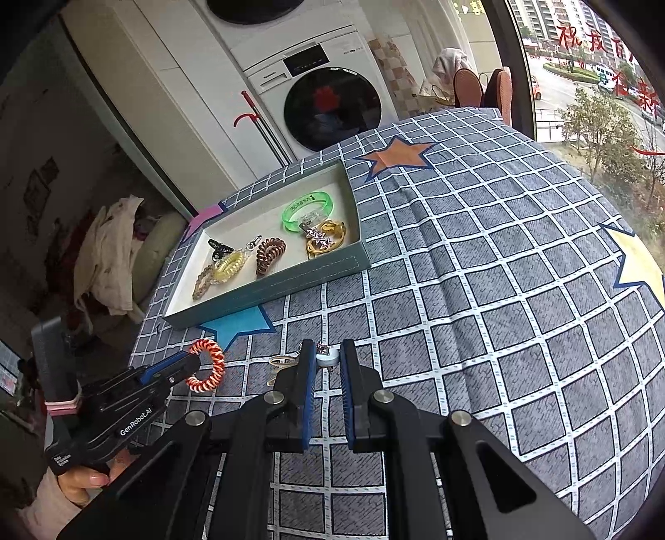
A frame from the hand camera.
Between the small hair clip at (324, 358) and pixel (363, 177), the one more in the foreground is the small hair clip at (324, 358).
From the camera's viewpoint, the closer of pixel (327, 358) and pixel (426, 265) is pixel (327, 358).
From the camera's viewpoint, the closer of pixel (357, 145) and pixel (456, 174) is pixel (456, 174).
The z-distance from the camera to pixel (408, 88) is 1.010 meters.
